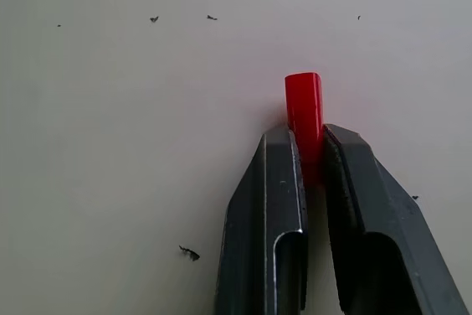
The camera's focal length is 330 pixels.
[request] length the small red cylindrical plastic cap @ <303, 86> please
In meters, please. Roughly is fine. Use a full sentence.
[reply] The object referred to as the small red cylindrical plastic cap @ <303, 86> is roughly 0.03 meters long.
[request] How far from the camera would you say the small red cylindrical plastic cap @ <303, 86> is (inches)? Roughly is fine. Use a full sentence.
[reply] The small red cylindrical plastic cap @ <303, 86> has a depth from the camera of 4 inches.
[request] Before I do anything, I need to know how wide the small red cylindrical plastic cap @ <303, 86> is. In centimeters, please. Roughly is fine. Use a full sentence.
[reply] The real-world width of the small red cylindrical plastic cap @ <303, 86> is close to 1 centimeter.
